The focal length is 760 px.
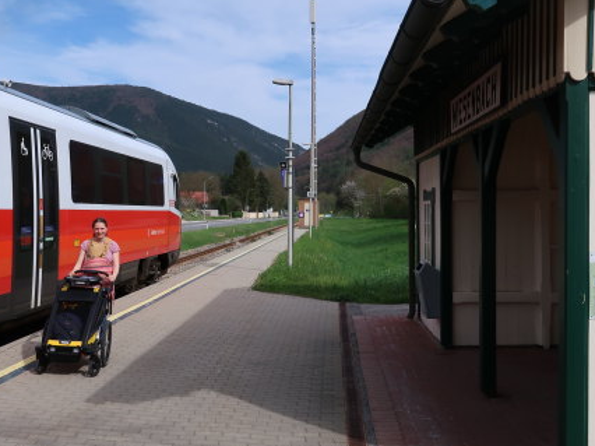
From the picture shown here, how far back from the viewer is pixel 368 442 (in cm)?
554

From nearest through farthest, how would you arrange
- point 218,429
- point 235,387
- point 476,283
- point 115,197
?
1. point 218,429
2. point 235,387
3. point 476,283
4. point 115,197

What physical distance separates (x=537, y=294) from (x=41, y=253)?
5.99 m

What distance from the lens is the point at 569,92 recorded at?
176 inches

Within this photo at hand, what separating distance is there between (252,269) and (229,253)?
25.8 feet

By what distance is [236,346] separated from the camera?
9419mm

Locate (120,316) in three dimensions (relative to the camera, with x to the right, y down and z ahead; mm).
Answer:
(-2708, 1434, 11794)

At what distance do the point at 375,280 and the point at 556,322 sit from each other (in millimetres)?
8703

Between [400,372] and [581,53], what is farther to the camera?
[400,372]

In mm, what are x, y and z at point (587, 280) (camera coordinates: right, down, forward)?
(1722, 341, 4488)

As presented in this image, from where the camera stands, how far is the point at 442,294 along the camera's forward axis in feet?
28.8

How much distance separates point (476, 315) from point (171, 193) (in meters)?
10.2

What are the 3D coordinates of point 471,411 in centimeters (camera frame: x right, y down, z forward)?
(144, 156, 631)

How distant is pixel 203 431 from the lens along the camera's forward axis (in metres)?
5.84

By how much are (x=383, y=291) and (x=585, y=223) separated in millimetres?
10365

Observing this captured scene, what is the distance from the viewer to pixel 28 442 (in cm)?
548

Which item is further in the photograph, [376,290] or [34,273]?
[376,290]

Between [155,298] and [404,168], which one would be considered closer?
[155,298]

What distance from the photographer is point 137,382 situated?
743 cm

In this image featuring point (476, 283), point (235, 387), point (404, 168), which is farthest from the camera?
point (404, 168)

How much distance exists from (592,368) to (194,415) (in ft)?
10.5

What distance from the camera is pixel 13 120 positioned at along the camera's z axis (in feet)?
28.8

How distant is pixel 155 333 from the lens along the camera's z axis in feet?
33.8
